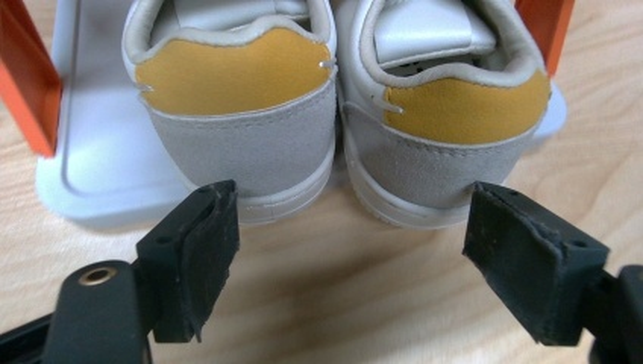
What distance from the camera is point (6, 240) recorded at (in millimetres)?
129

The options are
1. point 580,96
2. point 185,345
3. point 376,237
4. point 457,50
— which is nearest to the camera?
point 457,50

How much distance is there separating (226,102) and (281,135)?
1.6 cm

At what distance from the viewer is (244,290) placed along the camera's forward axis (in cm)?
12.8

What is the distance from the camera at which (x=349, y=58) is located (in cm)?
8.6

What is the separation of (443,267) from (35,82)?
18.4 cm

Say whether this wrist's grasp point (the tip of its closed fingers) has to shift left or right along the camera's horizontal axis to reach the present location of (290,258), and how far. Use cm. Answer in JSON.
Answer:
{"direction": "left", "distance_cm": 2.2}

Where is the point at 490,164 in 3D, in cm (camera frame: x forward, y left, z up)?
(8.7, -4.5, 0.5)

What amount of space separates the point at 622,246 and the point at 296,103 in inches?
6.41

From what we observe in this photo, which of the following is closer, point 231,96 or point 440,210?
point 231,96

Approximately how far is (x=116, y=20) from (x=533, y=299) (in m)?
0.213

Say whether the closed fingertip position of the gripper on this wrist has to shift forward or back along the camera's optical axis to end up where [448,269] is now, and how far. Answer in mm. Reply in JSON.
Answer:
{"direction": "forward", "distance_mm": 23}

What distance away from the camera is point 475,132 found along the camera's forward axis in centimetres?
8.2

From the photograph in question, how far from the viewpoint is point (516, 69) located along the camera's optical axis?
7.7 cm

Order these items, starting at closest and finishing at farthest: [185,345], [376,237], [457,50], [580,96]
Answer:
[457,50] < [185,345] < [376,237] < [580,96]

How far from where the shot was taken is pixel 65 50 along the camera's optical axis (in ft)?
0.517

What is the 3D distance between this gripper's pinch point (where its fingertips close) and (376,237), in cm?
3.4

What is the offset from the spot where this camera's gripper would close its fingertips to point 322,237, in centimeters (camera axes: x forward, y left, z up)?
(2.5, 0.9, -1.6)

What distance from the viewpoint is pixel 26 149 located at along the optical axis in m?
0.146

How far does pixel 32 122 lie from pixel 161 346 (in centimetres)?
9.7

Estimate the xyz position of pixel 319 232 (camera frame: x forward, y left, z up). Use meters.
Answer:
(0.139, 0.001, -0.021)

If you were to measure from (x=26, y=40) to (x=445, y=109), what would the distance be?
0.159 m

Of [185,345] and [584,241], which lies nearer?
[584,241]

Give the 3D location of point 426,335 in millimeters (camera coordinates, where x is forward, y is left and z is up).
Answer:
(125, -40, -59)

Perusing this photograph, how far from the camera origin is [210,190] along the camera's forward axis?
0.279ft

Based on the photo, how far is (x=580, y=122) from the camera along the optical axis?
6.87 inches

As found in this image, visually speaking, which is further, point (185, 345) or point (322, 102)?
point (185, 345)
